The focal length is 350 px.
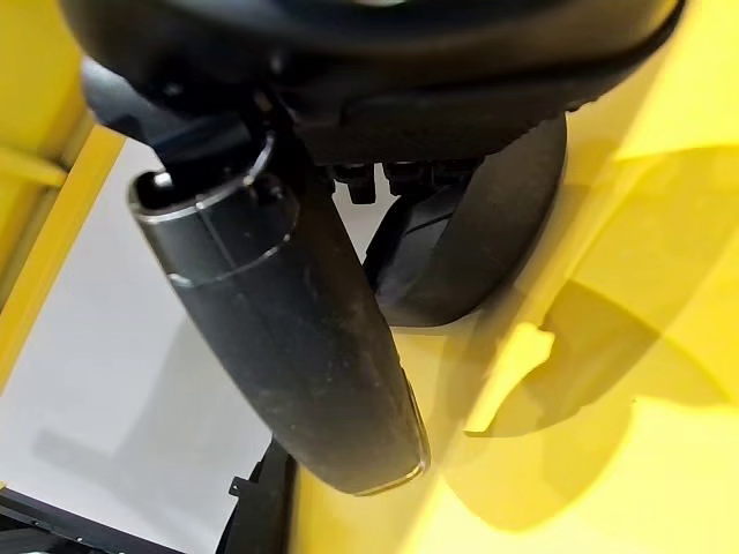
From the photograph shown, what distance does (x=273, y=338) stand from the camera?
0.055m

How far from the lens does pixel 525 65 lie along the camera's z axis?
0.140ft

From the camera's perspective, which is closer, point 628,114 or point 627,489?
point 627,489

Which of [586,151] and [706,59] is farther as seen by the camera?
[586,151]

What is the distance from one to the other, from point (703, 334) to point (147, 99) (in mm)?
102

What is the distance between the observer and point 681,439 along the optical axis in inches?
2.40

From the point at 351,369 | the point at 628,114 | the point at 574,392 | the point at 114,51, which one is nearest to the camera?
the point at 114,51

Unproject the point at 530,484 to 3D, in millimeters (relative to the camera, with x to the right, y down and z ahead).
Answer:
(40, 48, 85)

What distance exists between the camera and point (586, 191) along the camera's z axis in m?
0.119

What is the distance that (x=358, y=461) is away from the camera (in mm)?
78

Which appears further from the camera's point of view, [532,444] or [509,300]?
[509,300]

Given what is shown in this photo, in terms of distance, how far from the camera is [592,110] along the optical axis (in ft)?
0.451

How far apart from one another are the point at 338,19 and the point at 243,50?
0.011 meters

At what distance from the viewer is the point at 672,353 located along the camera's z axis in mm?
69

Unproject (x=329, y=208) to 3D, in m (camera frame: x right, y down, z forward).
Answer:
(-0.006, -0.013, 0.057)

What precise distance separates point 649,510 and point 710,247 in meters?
0.054

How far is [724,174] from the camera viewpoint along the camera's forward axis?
0.253 ft

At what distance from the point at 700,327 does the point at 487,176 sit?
2.77 inches

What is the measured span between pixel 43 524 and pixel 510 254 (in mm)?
613

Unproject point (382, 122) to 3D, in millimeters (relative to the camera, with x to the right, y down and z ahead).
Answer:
(3, -25, 54)

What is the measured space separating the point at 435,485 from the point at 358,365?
0.083 m

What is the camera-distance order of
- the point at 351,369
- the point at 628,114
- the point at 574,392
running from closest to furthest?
1. the point at 351,369
2. the point at 574,392
3. the point at 628,114

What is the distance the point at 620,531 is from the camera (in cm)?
6.4
